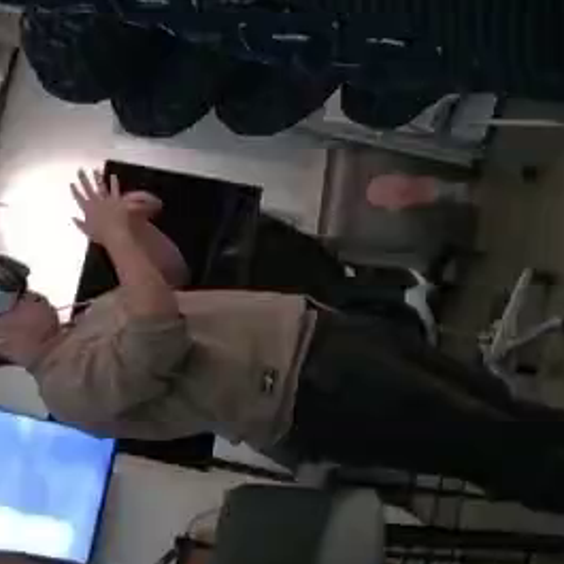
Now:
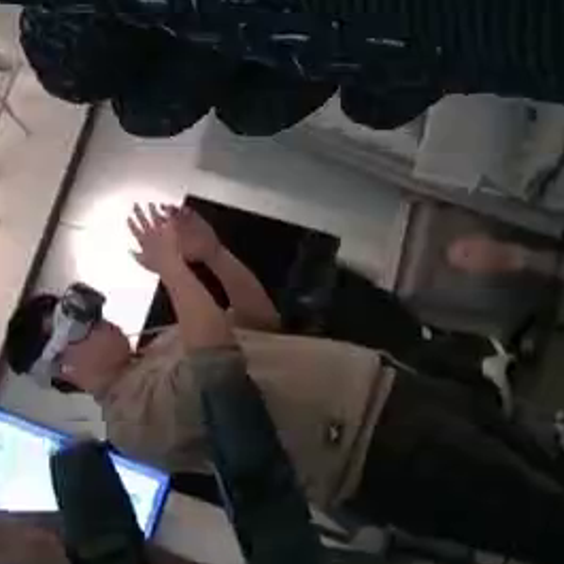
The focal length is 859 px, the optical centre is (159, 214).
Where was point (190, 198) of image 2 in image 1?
[112, 164]
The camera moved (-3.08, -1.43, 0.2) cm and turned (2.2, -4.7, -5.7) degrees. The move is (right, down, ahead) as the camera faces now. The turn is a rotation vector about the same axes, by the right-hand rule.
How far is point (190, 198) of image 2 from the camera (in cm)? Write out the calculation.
Match in image 1: (112, 164)
Lens distortion: small
With the camera's turn undone = (112, 164) rotated by (-2.2, 4.7, 5.7) degrees = (186, 196)
Parallax in x = 186 - 190 = -4 px, too small to triangulate
Depth by eye ≈ 426.6 cm
